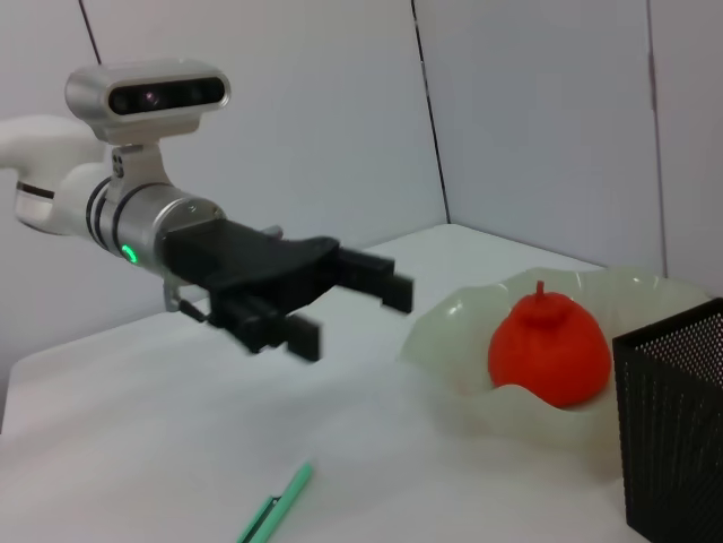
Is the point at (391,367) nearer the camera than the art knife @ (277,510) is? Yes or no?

No.

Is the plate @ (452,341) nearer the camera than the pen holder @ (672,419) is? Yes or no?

No.

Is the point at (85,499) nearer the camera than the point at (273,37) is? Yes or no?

Yes.

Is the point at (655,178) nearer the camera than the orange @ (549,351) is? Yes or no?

No.

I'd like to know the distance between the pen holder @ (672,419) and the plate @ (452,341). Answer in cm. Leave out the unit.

25.3

